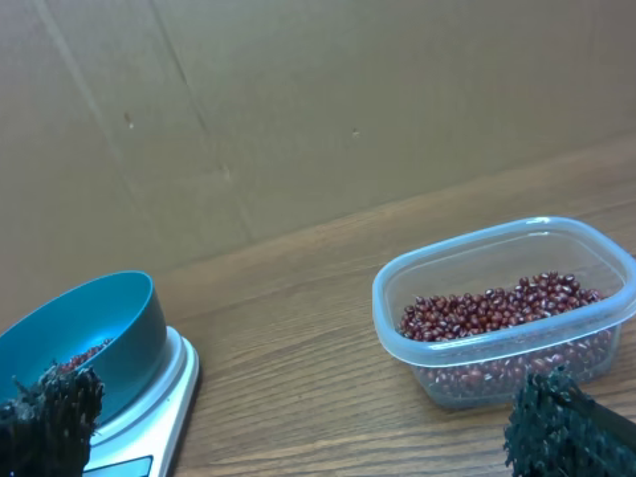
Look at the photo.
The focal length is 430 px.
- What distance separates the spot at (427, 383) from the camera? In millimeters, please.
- 281 millimeters.
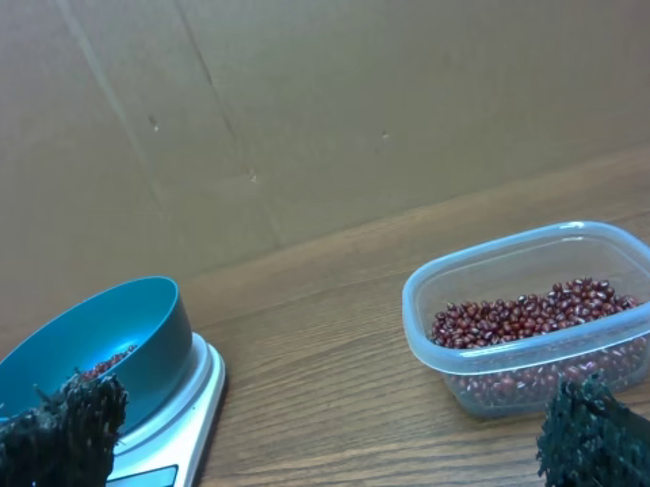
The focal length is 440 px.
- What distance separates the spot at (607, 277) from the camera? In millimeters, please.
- 307 millimeters.
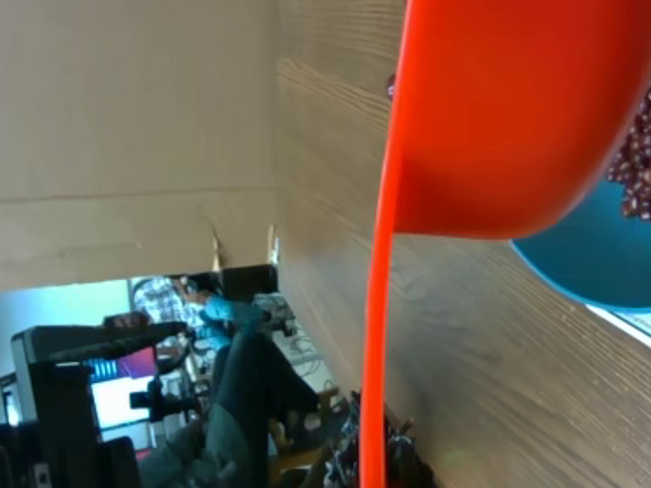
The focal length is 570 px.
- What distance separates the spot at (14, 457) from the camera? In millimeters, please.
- 308 millimeters.
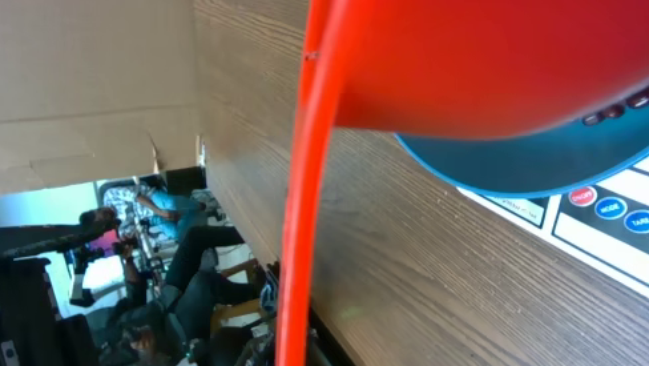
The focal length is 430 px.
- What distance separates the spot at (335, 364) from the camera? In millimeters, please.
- 553 millimeters.
